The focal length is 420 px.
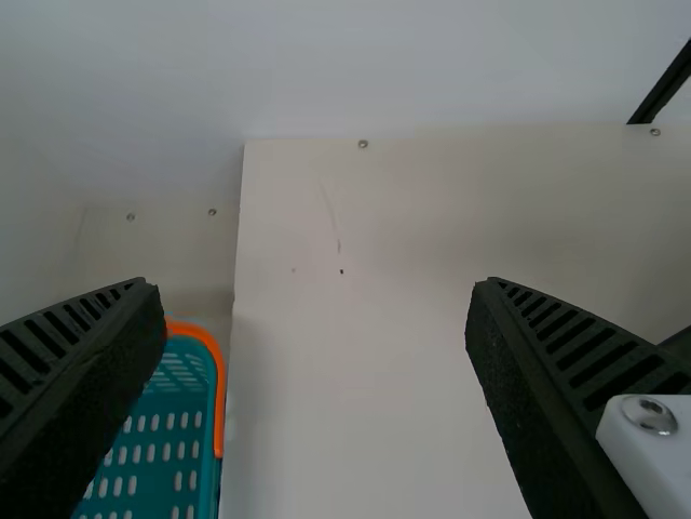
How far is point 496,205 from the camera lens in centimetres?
55.0

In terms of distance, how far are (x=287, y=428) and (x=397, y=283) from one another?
7.81 inches

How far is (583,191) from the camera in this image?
562 mm

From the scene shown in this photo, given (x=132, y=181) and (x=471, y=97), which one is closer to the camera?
(x=471, y=97)

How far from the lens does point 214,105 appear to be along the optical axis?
55.5cm

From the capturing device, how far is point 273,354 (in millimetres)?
453

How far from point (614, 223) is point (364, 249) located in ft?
1.071

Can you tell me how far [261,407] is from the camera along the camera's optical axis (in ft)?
1.399

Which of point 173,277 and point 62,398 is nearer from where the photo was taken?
point 62,398

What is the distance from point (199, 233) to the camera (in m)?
0.703

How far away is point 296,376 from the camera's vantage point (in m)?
0.442

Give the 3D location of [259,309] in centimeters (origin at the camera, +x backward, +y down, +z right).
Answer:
(-47.8, 6.5, -9.7)

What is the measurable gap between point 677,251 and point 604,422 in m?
0.587

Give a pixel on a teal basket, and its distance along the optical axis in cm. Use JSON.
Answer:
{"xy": [163, 433], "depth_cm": 53.0}

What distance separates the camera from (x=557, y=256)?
1.686ft

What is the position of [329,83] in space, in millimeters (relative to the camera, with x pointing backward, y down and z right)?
(-538, -216, -20)

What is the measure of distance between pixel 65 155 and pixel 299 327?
450mm

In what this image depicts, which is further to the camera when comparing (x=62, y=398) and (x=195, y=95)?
(x=195, y=95)
